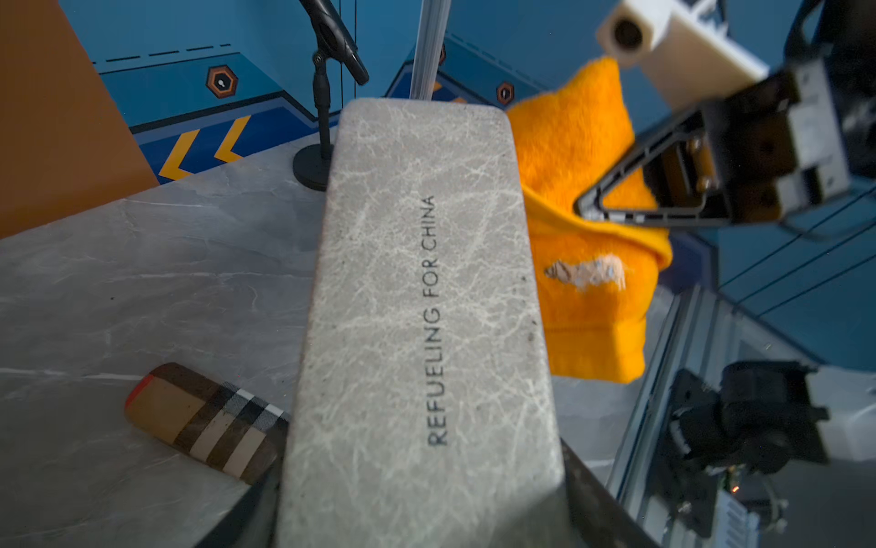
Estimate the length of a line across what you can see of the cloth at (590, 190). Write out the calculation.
Physical size ~ 17.1 cm
Endpoints: (572, 79), (623, 382)
Size in the image = sqrt((623 - 572)**2 + (382 - 79)**2) = 307 px
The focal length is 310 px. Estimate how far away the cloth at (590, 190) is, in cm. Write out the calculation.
Depth = focal length * physical size / size in the image = 310 * 17.1 / 307 = 17.3 cm
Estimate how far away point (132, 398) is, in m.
0.283
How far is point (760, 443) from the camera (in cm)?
32.1
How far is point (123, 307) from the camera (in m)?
0.360
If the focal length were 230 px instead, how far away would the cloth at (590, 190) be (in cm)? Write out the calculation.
Depth = focal length * physical size / size in the image = 230 * 17.1 / 307 = 12.8 cm
